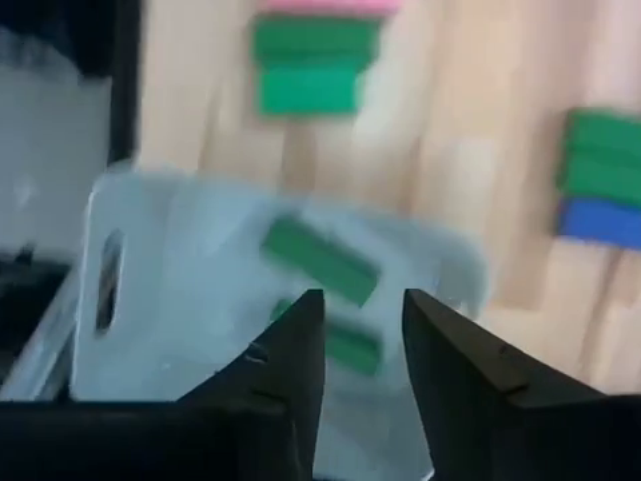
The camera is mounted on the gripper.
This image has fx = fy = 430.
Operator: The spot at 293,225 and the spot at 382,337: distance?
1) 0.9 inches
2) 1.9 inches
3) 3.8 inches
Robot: 3
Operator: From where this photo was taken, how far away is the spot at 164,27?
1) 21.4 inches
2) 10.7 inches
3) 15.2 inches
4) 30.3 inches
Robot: 2
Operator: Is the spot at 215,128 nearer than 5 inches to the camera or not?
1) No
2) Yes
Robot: 1
